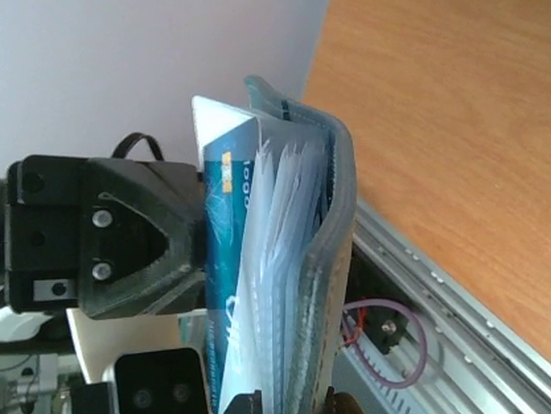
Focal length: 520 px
the surface at 124,374 to the surface at 194,291 straight line (centimeters) = 6.3
the surface at 124,374 depth (centimeters) = 22.7
depth to the surface at 194,291 (centimeters) = 19.8
nearer to lens (the surface at 208,218 / the surface at 550,278) = surface at 208,218
